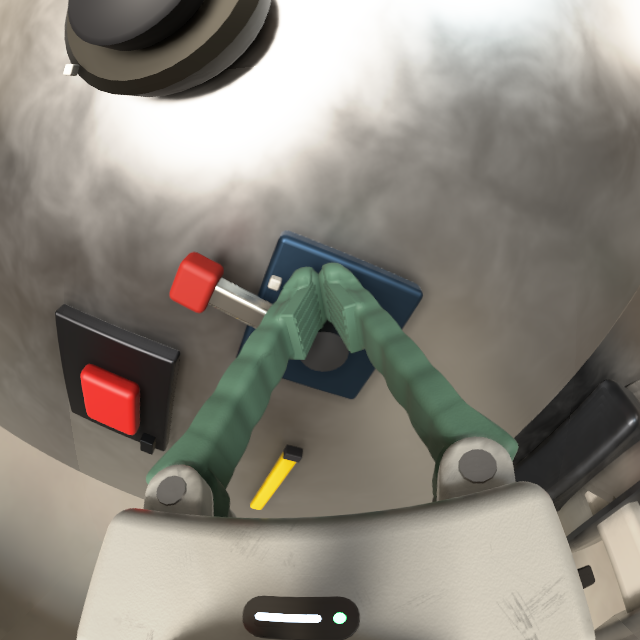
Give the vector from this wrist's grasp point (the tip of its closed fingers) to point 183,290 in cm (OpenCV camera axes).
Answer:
(-7.1, 0.1, -2.0)

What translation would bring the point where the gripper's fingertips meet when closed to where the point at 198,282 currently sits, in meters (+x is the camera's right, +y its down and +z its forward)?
(-0.062, -0.003, -0.023)

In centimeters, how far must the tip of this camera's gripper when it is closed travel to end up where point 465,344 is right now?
11.7

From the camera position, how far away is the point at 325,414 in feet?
0.850

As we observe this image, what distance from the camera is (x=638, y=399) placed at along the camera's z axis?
0.463 metres

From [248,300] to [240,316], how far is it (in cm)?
1.0

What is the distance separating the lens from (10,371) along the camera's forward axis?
0.252 meters

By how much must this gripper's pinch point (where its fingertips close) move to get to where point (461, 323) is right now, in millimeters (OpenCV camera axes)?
(96, 18, 34)

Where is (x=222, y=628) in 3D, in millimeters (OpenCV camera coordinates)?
(-16, 51, 35)

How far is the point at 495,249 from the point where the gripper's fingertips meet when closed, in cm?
11.2

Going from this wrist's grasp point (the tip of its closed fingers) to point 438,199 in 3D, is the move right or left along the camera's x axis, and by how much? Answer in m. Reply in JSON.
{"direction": "right", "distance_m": 0.065}

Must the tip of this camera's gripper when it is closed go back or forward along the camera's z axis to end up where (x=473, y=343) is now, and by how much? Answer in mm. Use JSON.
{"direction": "forward", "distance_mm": 43}

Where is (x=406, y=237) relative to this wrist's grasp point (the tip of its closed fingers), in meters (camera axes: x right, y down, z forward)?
(0.048, -0.031, 0.003)

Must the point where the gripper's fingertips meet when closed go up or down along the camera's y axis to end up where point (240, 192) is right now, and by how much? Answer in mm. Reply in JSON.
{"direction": "up", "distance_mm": 54}

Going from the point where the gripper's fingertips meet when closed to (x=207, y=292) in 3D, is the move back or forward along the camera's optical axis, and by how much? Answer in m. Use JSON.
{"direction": "back", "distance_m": 0.019}

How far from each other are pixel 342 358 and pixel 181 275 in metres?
0.098

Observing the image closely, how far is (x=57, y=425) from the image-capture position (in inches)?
11.68

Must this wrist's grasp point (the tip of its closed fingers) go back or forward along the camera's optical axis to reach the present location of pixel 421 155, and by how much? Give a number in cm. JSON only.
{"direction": "back", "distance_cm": 2.3}

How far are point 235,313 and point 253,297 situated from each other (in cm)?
1.3

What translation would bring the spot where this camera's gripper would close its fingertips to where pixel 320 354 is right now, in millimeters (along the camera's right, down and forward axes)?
(-1, 35, 6)
